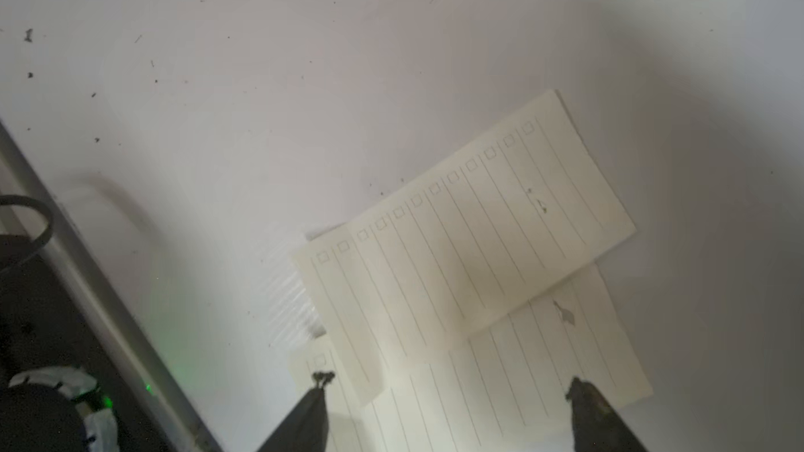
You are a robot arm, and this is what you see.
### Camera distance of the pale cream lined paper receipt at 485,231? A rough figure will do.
approximately 0.17 meters

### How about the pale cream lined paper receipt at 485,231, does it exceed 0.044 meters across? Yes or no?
yes

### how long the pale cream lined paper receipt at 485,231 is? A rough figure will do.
approximately 0.14 meters

